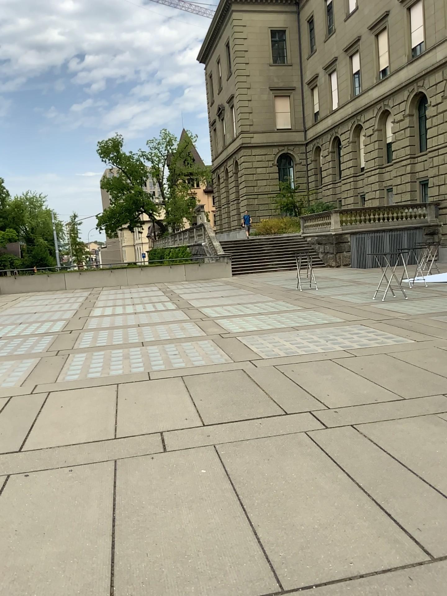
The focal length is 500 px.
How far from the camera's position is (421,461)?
3330 mm

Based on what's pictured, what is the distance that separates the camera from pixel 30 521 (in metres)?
2.86

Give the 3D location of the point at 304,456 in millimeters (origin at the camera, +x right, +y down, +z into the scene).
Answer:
(569, 1131, 3502)

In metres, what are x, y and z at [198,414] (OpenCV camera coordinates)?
(-0.24, 1.06, 4.45)

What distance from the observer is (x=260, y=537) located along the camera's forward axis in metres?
2.57

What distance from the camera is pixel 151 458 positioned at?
142 inches

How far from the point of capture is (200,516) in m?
2.80

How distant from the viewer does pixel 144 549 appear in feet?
8.30

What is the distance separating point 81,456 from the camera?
3.73 m

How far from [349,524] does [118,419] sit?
2.42m

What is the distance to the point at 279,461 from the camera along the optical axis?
3.45 meters

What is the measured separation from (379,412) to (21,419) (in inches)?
127

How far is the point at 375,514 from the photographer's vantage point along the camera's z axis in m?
2.71

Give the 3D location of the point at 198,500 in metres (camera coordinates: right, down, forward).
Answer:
(-0.16, 1.23, 2.97)
